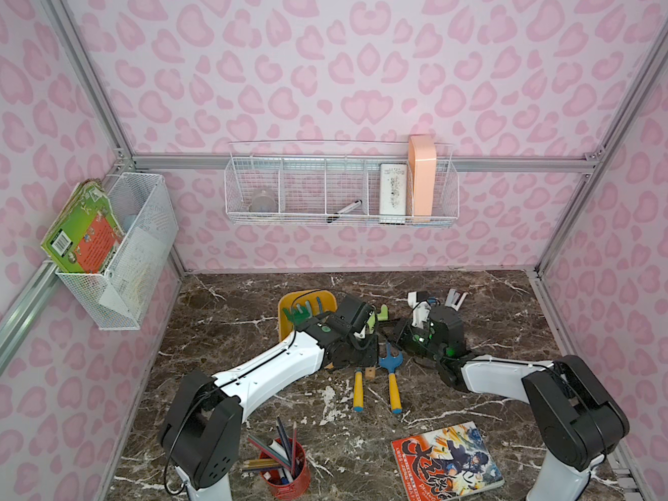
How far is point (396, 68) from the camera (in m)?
0.83
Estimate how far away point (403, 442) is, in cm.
86.5
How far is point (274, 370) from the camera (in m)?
0.54
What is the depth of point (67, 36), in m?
0.74
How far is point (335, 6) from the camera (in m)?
0.75
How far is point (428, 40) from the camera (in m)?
0.80
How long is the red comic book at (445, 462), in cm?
22.0
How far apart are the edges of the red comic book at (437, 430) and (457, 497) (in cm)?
13.9
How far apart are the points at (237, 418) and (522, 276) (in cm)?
107.2
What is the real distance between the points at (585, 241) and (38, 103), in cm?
132.5
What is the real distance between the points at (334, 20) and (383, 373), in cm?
80.2
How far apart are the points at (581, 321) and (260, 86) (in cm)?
106.0
